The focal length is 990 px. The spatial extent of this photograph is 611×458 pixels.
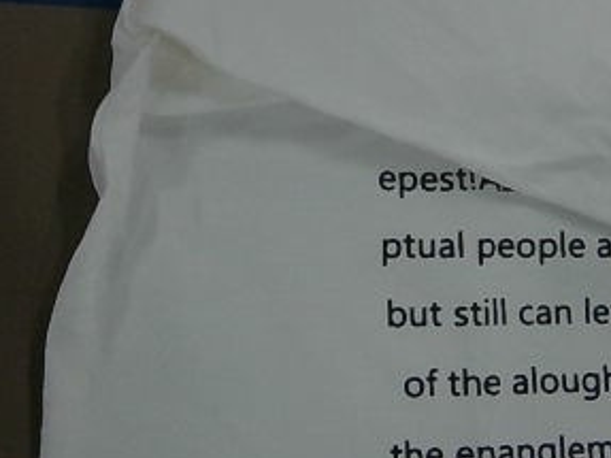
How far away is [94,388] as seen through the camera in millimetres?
300

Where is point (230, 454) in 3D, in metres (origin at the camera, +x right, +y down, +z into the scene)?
(-0.023, 0.069, 0.307)

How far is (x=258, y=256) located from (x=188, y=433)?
59 mm

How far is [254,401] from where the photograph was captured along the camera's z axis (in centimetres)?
31.1

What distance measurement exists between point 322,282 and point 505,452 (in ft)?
0.266

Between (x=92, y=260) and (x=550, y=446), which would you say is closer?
(x=92, y=260)

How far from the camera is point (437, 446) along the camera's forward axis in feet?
1.052

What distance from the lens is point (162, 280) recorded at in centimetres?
30.9

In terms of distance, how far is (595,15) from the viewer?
0.351 m

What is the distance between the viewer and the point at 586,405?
0.332 m

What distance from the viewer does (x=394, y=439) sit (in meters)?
0.318

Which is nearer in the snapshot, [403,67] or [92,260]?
[92,260]

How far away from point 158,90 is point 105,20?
2.9 cm

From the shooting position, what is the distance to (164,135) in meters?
0.315

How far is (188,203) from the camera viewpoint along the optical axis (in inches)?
12.37

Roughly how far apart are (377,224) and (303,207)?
2.5cm

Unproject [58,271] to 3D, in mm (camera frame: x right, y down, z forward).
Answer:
(-76, 13, 304)

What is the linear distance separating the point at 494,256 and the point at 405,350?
4.4cm

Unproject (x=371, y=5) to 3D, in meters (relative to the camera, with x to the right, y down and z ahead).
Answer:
(0.022, -0.076, 0.335)

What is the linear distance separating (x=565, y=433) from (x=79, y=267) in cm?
16.6

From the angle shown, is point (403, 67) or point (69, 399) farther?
point (403, 67)
